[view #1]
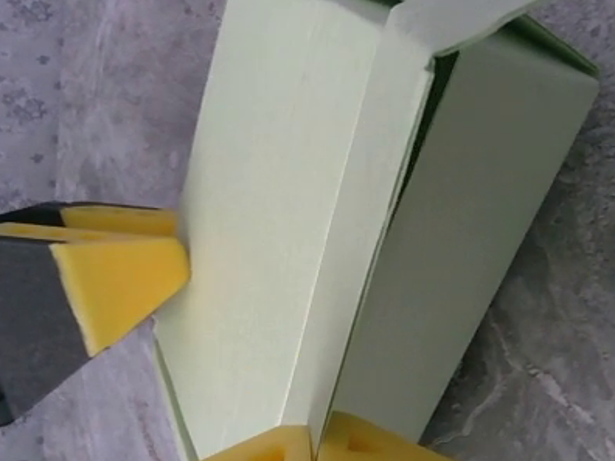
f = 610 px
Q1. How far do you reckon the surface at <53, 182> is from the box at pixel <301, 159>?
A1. 64.7 centimeters

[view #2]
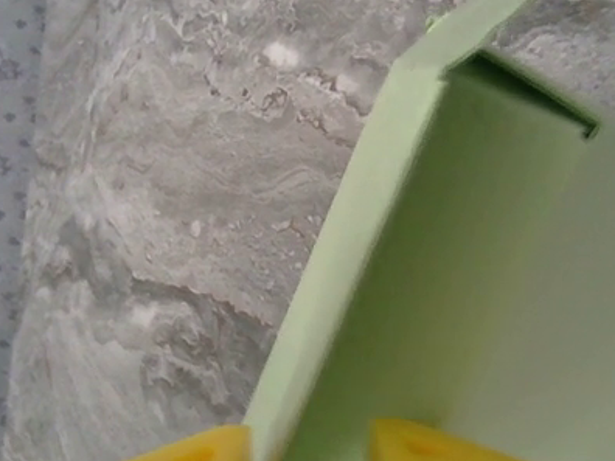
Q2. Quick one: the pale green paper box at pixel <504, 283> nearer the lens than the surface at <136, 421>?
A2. Yep

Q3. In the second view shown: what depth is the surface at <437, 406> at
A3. 9.9 centimeters

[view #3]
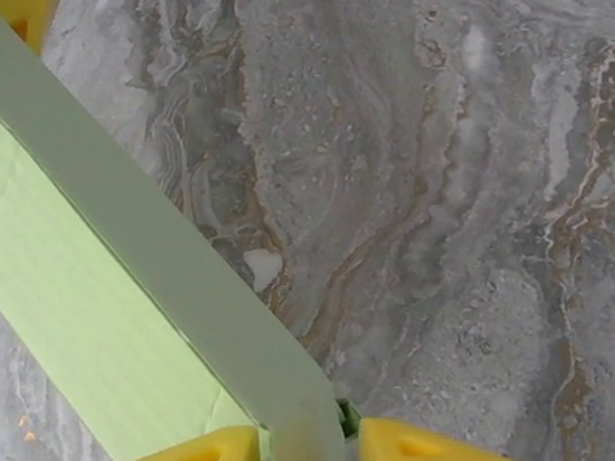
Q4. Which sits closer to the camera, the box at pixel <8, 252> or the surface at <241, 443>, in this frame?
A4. The surface at <241, 443>

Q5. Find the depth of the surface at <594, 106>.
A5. 33.5 centimeters

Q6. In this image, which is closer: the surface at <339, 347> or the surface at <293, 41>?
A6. The surface at <339, 347>

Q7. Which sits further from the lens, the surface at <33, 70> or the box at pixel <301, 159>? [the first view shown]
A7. The surface at <33, 70>

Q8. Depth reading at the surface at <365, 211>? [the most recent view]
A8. 30.9 centimeters

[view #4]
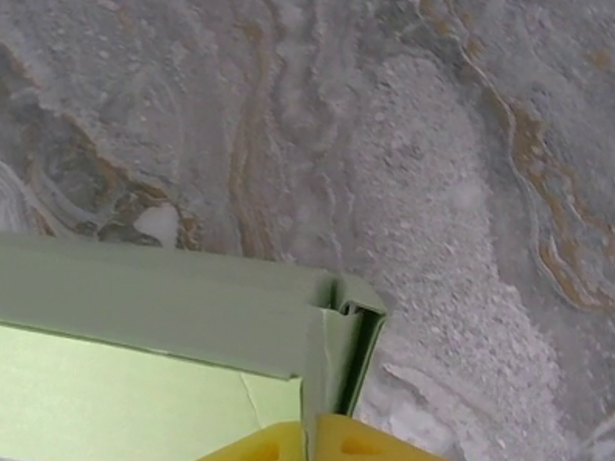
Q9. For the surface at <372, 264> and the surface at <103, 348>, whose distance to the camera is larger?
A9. The surface at <372, 264>

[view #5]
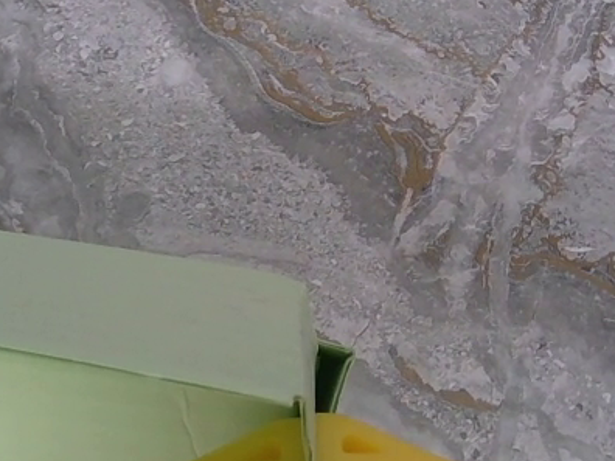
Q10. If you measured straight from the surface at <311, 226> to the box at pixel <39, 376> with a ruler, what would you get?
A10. 13.5 centimeters

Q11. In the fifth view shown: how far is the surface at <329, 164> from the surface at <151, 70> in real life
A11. 7.6 centimeters

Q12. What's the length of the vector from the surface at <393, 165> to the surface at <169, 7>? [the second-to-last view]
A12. 12.2 centimeters

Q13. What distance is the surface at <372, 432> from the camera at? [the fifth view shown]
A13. 8.6 centimeters

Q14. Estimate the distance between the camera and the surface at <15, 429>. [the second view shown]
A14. 58.6 centimeters

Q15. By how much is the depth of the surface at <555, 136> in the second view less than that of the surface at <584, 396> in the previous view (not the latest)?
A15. 13.4 centimeters

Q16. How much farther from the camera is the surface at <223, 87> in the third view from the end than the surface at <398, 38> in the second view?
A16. 8.7 centimeters

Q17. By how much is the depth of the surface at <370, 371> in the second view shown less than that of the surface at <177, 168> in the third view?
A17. 22.9 centimeters

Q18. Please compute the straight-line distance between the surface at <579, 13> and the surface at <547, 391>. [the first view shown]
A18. 8.2 centimeters

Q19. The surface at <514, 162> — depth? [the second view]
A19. 9.0 centimeters

